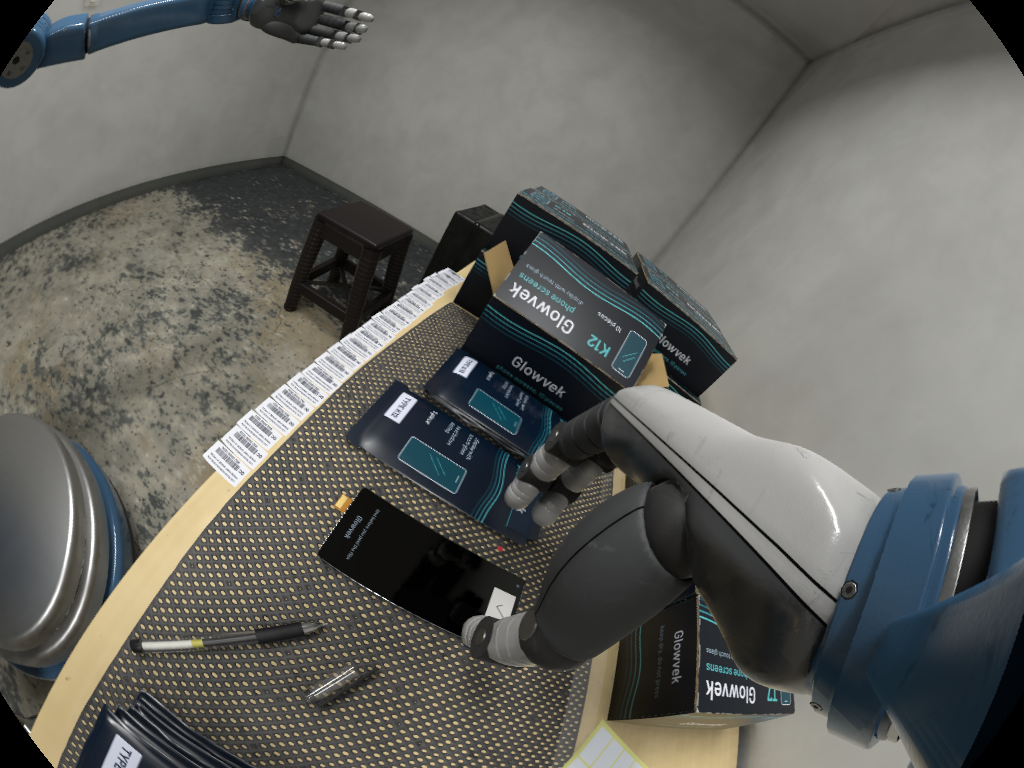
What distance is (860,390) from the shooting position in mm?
386

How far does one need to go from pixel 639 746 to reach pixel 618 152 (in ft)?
7.535

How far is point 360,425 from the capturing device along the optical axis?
0.984 ft

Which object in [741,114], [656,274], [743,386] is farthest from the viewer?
[741,114]

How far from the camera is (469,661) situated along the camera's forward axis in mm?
208

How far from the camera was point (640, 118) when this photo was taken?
5.112 feet

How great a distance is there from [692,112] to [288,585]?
239.6 cm

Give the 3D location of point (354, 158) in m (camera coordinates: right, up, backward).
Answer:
(-1.129, 1.617, -2.060)

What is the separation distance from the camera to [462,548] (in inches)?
10.66

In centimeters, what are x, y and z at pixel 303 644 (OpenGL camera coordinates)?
(-13.3, -16.6, -16.0)

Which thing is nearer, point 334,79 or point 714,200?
point 714,200

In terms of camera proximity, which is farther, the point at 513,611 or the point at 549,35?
the point at 549,35

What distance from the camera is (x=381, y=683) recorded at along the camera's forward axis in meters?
0.168

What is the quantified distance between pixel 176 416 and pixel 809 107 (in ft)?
8.974

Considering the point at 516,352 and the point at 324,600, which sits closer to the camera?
the point at 324,600

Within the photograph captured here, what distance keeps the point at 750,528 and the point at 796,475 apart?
1.6cm

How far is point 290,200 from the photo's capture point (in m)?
1.869

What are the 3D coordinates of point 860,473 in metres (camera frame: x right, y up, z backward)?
(0.490, -0.126, -0.325)

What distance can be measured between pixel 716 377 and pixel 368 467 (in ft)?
1.692

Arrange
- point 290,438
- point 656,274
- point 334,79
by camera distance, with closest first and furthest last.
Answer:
point 290,438, point 656,274, point 334,79

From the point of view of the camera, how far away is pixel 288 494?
0.226 meters

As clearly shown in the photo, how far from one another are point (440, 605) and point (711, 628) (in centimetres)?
22.1

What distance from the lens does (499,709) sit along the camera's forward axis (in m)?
0.187
